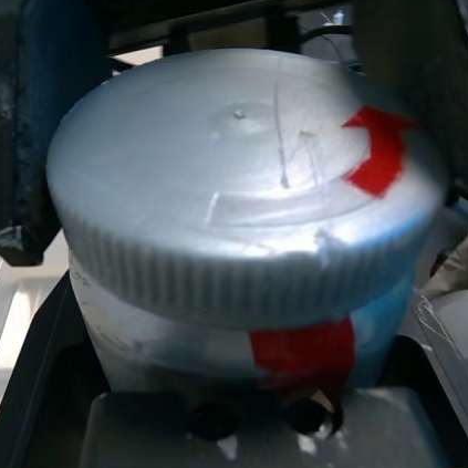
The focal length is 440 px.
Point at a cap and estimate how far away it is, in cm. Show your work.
Position in the image: (247, 187)
Opposite edges: (50, 188), (444, 188)
Size in the image = 444 - 50 = 394 px
Real size ≈ 5.9 cm
Depth = focal length * real size / size in the image = 440 * 5.9 / 394 = 6.6 cm
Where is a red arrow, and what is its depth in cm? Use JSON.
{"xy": [380, 170], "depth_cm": 6.4}
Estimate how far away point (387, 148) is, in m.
0.07
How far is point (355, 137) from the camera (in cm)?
6.9
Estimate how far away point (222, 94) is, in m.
0.08
